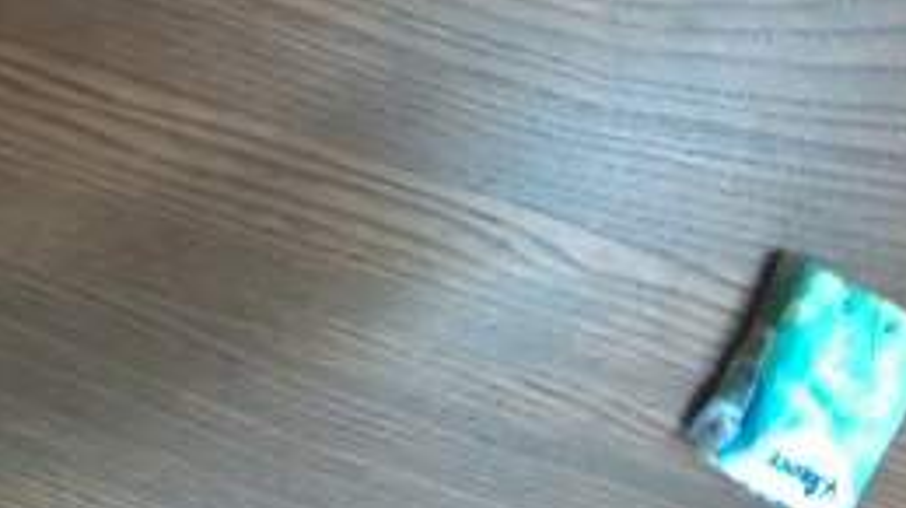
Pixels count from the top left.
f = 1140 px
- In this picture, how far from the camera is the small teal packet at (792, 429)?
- 0.355m
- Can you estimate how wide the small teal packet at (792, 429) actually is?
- 0.053m
